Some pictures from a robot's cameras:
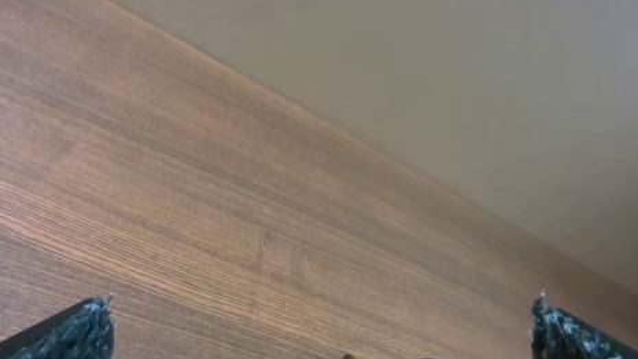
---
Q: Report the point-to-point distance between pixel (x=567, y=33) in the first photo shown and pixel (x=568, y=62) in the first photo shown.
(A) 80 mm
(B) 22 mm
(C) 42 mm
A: (C) 42 mm
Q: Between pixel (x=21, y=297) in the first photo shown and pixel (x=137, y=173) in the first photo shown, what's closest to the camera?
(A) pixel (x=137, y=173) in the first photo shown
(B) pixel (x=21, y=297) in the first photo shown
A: (B) pixel (x=21, y=297) in the first photo shown
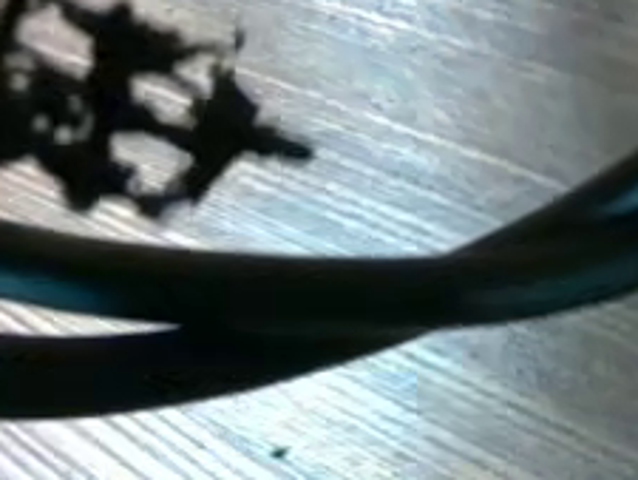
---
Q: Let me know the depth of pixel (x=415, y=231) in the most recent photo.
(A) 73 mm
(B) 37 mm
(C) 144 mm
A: (C) 144 mm
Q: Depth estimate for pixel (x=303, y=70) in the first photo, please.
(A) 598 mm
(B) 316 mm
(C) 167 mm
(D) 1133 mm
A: (A) 598 mm
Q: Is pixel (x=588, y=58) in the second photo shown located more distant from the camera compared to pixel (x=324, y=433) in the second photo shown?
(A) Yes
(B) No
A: (B) No
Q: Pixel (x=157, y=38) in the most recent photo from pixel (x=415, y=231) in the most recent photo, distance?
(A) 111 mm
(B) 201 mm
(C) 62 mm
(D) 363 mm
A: (C) 62 mm
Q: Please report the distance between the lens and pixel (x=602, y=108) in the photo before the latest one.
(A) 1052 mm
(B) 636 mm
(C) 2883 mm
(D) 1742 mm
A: (B) 636 mm
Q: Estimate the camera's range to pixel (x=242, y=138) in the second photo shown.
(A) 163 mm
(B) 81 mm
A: (A) 163 mm
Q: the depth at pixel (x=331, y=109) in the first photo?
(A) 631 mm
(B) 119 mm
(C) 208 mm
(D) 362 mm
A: (A) 631 mm
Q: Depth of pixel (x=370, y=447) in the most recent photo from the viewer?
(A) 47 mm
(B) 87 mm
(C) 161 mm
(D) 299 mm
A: (C) 161 mm
